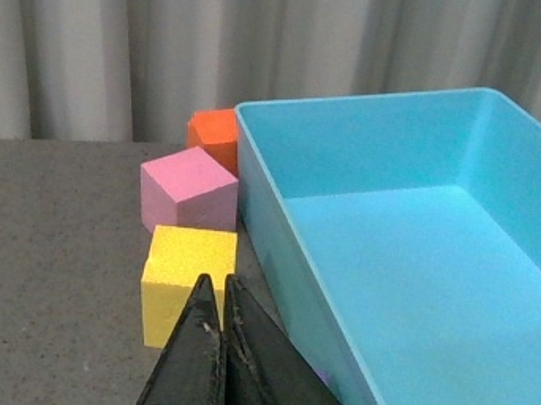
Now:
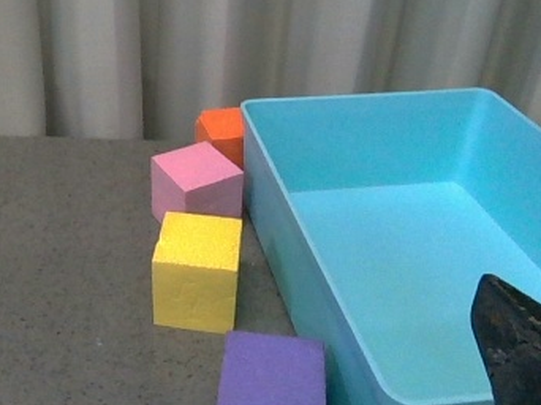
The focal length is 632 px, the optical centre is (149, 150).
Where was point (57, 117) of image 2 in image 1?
[43, 119]
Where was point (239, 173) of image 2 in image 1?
[234, 181]
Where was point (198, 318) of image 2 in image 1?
hidden
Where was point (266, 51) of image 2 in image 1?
[260, 48]
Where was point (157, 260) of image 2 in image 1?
[147, 279]
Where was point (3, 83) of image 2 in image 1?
out of view
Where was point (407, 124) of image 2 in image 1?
[409, 125]
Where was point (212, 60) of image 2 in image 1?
[204, 59]
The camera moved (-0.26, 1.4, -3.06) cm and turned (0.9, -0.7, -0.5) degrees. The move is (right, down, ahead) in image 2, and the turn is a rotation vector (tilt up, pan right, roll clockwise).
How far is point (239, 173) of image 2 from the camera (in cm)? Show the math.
In image 1: (234, 181)
Lens distortion: small
With the camera's turn undone = (234, 181) rotated by (-0.9, 0.7, 0.5) degrees = (242, 192)
Shift in y = 192 − 173 = 19 px
Pixels from centre = 192 − 150 = 42 px
Depth = (focal length × move down − pixels from centre × move ahead) / shift = (632 × 1.4 − 42 × (-3.06)) / 19 = (884.8 − (-128.52)) / 19 = 1013.32 / 19 = 53.3 cm
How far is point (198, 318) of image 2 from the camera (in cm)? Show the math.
In image 1: hidden, so can't triangulate
Estimated depth ≈ 44.9 cm
